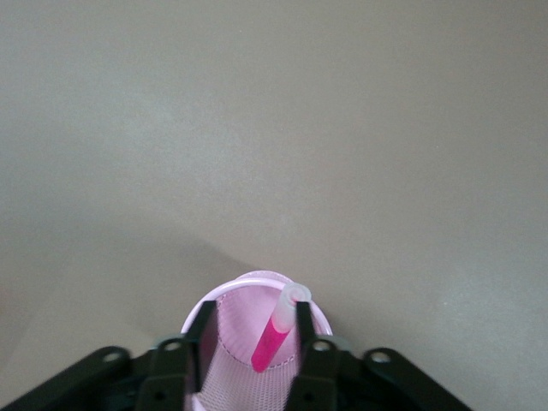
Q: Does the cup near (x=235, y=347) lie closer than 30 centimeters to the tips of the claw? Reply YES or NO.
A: YES
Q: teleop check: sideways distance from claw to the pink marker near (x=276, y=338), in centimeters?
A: 1.0 centimeters right
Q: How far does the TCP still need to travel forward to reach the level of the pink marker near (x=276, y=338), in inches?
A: ~0.9 inches
